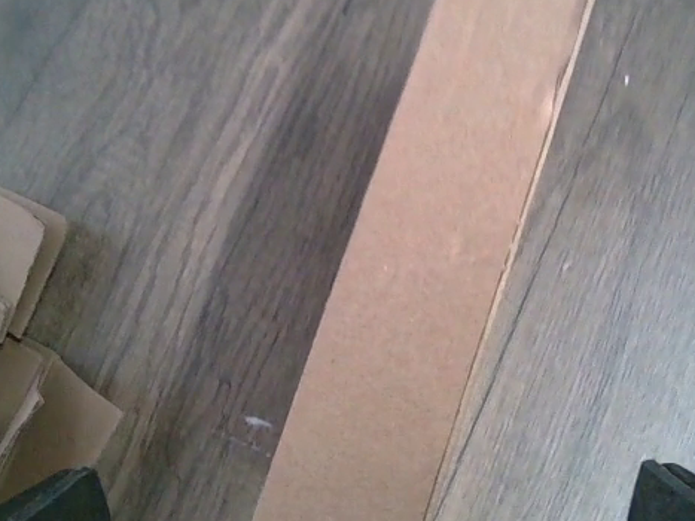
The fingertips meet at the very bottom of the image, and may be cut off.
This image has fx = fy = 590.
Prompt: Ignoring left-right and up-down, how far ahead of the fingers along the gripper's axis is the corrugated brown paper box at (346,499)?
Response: 7mm

